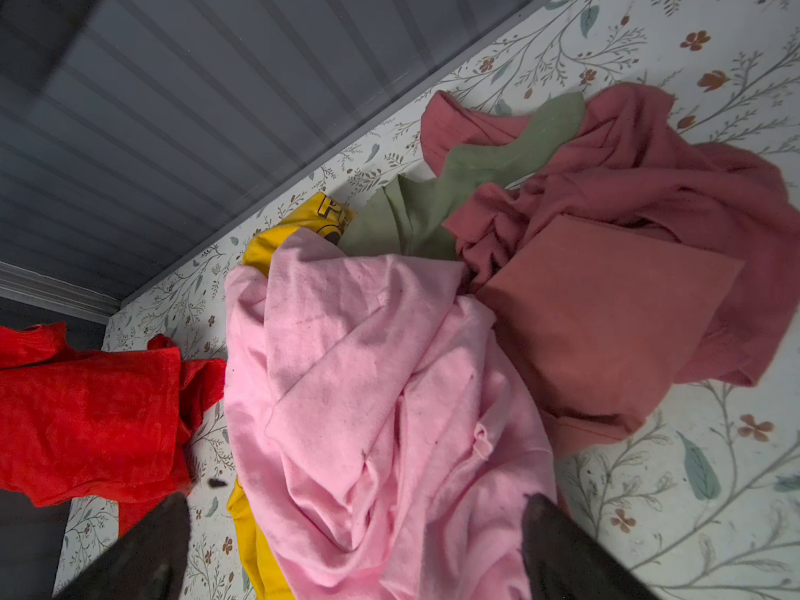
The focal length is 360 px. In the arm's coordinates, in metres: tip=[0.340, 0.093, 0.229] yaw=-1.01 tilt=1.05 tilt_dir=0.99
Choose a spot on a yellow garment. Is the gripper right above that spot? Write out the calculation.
Yellow garment: at (323, 215)
Where the gripper would land: (479, 501)
Gap right in the picture ≈ -0.130 m
Gap up in the picture ≈ 0.238 m
Picture right, in the arm's axes = (cos(yaw), sin(yaw)) = (cos(-1.01), sin(-1.01)) = (0.532, -0.847)
Picture up, in the arm's axes = (-sin(yaw), cos(yaw)) = (0.847, 0.532)
Move = gap right × picture right + gap up × picture up = -0.130 × (0.532, -0.847) + 0.238 × (0.847, 0.532) = (0.132, 0.237) m
Target = tip + move = (0.340, 0.093) + (0.132, 0.237) = (0.472, 0.330) m
Distance to move = √(0.132² + 0.237²) = 0.271 m
Lined up (within 0.02 m)? 0.271 ≥ 0.02, so no
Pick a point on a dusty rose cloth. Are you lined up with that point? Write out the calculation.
Dusty rose cloth: at (705, 198)
Where the gripper would land: (479, 501)
Gap right in the picture ≈ 0.128 m
Gap up in the picture ≈ 0.134 m
Picture right, in the arm's axes = (cos(yaw), sin(yaw)) = (cos(-1.01), sin(-1.01)) = (0.532, -0.847)
Picture up, in the arm's axes = (-sin(yaw), cos(yaw)) = (0.847, 0.532)
Move = gap right × picture right + gap up × picture up = 0.128 × (0.532, -0.847) + 0.134 × (0.847, 0.532) = (0.182, -0.037) m
Target = tip + move = (0.340, 0.093) + (0.182, -0.037) = (0.522, 0.056) m
Distance to move = √(0.182² + (-0.037)²) = 0.186 m
Lined up (within 0.02 m)? 0.186 ≥ 0.02, so no
